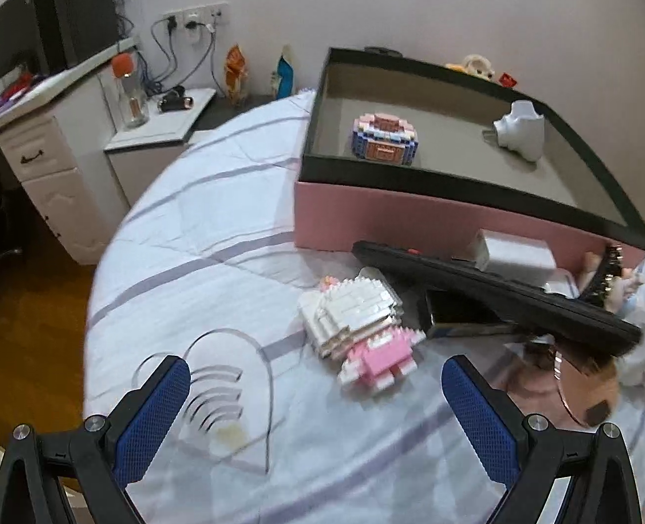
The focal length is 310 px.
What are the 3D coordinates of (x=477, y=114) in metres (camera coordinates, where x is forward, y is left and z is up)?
(0.302, -0.187, 0.178)

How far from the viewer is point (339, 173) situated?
0.135 meters

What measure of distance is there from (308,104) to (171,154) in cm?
69.7

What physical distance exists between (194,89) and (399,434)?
1.253m

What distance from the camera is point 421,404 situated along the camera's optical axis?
12.1 centimetres

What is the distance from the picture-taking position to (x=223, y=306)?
143 mm

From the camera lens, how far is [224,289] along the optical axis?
14.9 centimetres

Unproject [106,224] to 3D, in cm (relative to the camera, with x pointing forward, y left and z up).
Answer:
(82.4, 71.4, 12.9)

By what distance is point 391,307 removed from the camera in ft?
0.420

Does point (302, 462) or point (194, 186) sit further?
point (194, 186)

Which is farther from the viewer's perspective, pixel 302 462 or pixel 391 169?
pixel 391 169

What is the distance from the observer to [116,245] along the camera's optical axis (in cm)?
16.6

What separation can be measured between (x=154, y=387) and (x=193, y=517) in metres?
0.063

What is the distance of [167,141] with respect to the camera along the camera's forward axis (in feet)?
2.495

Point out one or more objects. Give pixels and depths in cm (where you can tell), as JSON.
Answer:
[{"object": "desk", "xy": [39, 143]}, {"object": "small white box", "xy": [519, 252], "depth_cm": 13.8}, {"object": "long black remote control", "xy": [494, 296], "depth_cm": 11.2}, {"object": "multicoloured block-built model", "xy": [385, 138], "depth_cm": 20.7}]

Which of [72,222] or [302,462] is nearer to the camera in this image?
[302,462]

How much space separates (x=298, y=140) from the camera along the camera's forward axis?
24.0cm

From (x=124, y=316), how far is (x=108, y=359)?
2.5cm
